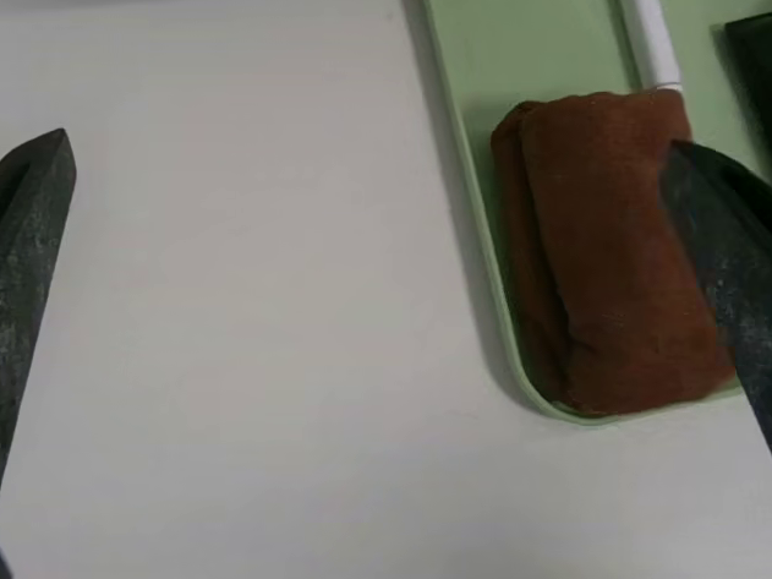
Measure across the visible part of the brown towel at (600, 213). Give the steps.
Real size ≈ 12.5 cm
Edges: (579, 97), (636, 411)
Apparent size = √((636 − 579)² + (411 − 97)²) = 319 px
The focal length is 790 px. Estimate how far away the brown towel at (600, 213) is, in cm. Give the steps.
Depth = focal length × real size / apparent size = 790 × 12.5 / 319 = 31.0 cm
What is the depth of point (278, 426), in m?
0.322
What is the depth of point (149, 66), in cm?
35.6
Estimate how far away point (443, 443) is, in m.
0.330
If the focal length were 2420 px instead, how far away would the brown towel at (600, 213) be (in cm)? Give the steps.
Depth = focal length × real size / apparent size = 2420 × 12.5 / 319 = 94.8 cm
